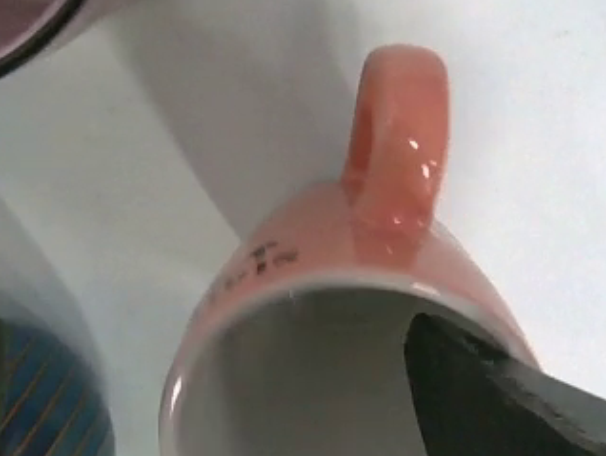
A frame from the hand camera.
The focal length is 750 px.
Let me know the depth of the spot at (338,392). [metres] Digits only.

0.194

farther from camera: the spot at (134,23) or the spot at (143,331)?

spot at (143,331)

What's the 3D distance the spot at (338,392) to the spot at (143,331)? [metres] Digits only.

0.068

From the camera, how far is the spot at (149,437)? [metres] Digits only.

0.244

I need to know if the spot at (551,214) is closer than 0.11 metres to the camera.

no

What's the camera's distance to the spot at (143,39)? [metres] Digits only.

0.193

